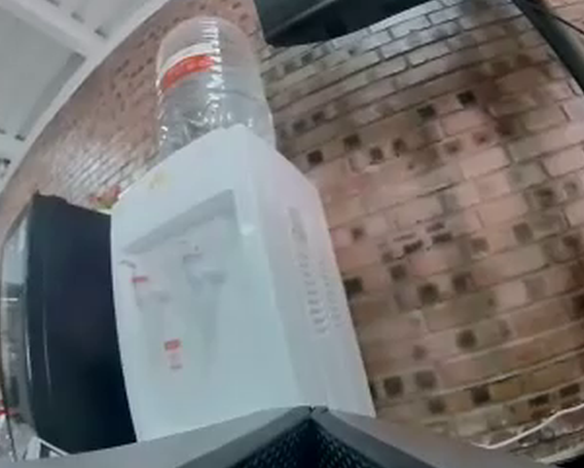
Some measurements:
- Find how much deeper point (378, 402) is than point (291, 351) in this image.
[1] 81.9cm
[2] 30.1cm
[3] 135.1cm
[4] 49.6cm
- [2]
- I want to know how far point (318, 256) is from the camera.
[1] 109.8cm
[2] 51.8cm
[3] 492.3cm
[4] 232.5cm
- [2]
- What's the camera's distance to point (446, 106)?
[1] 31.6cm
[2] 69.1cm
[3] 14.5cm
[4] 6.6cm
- [2]
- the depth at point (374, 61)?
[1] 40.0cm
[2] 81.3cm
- [2]
